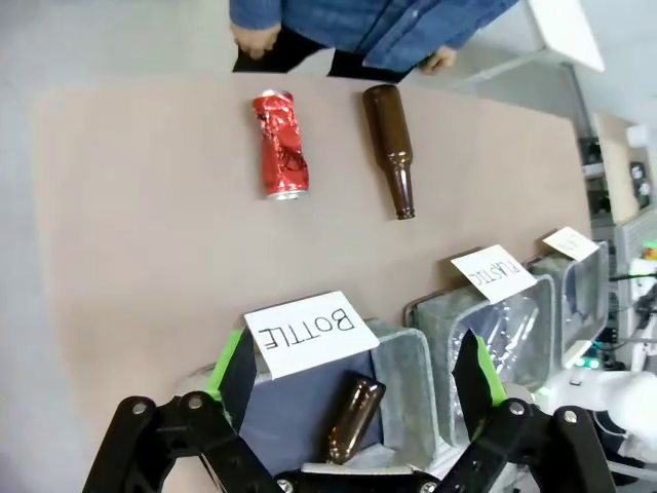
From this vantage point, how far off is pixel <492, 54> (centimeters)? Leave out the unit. 212.8
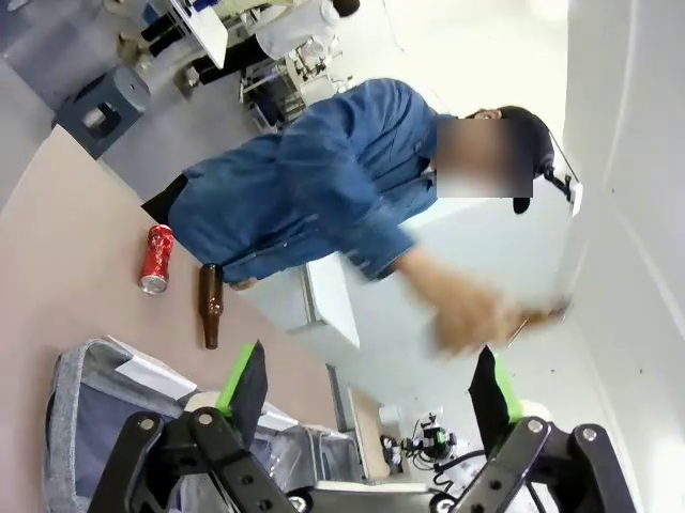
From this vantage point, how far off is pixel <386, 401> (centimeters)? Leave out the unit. 359.0
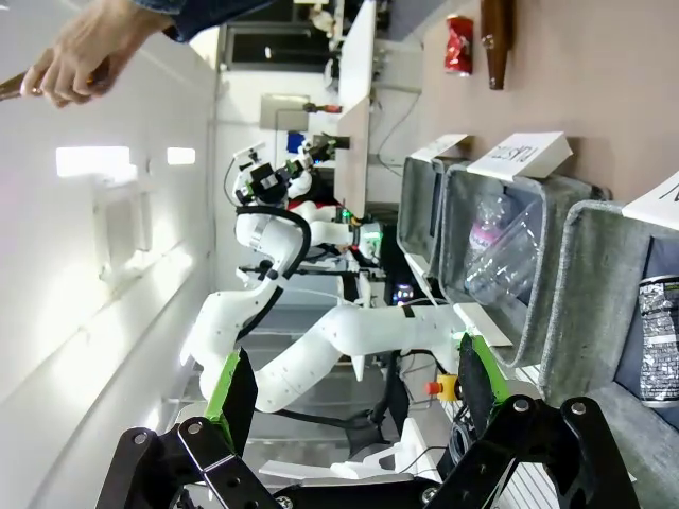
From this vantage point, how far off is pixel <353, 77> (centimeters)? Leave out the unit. 219.6
